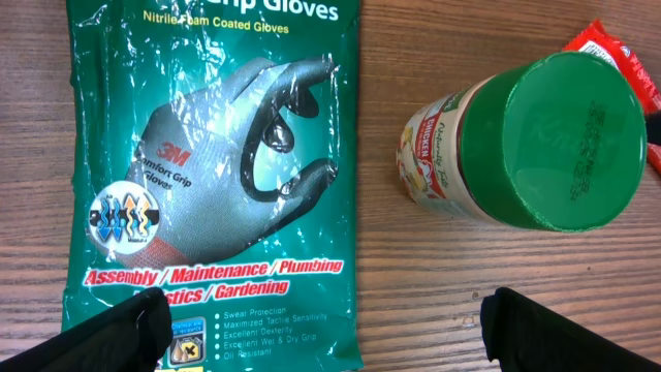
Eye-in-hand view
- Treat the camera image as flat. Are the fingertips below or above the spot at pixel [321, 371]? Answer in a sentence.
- The fingertips appear above the spot at pixel [321, 371] in the camera image.
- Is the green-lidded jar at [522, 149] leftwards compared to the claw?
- Nope.
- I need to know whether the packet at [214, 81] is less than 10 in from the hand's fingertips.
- Yep.
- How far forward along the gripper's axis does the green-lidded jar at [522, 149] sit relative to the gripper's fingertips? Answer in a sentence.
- Projected onto the approach axis, the distance from the fingertips to the green-lidded jar at [522, 149] comes to 1.5 in.
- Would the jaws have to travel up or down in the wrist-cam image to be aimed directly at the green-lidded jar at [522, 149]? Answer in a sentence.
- In the gripper's camera frame, the direction toward the green-lidded jar at [522, 149] is up.
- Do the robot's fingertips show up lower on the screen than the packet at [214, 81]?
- Yep.
